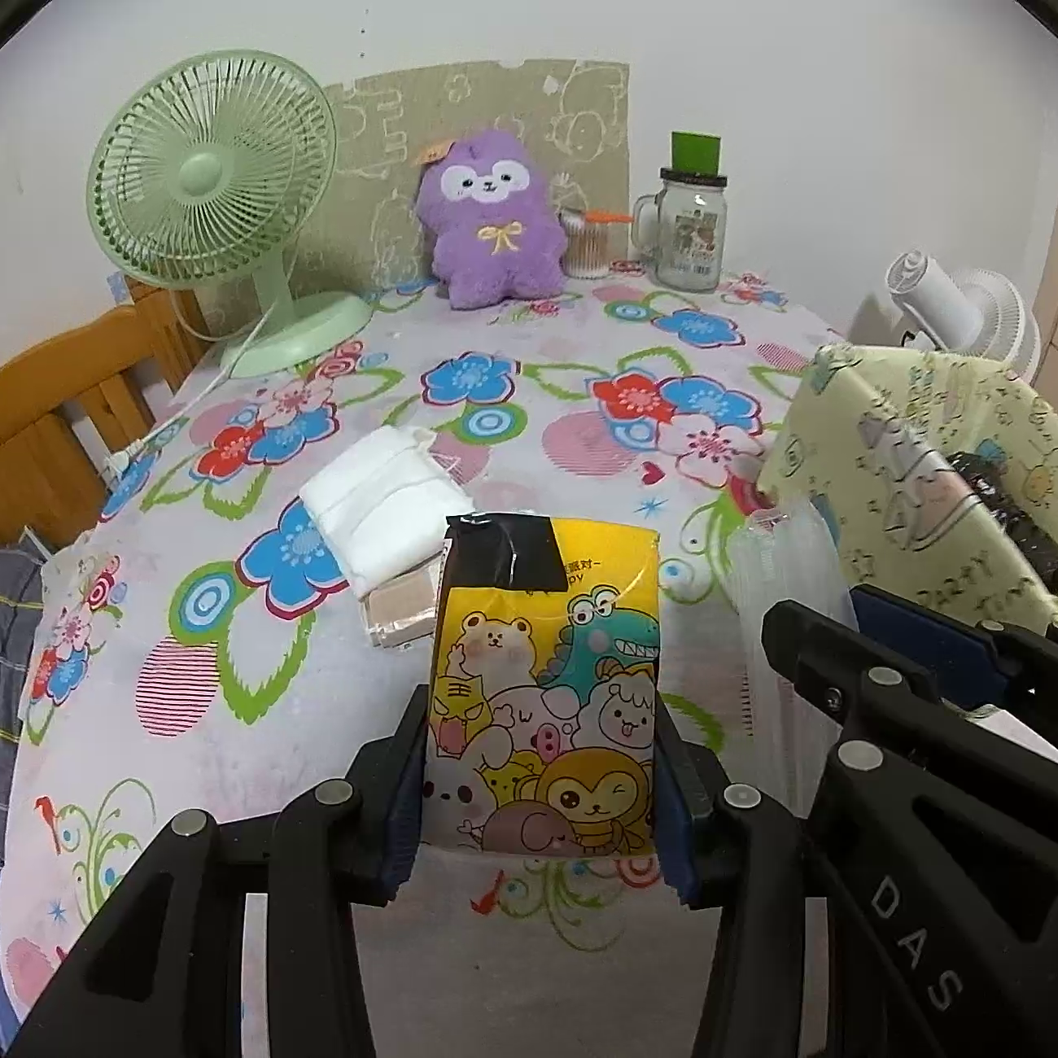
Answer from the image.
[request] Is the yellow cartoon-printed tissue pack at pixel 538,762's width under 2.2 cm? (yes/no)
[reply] no
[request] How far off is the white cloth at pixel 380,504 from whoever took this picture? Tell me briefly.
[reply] It's 23.2 cm away.
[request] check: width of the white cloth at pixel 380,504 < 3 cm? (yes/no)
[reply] no
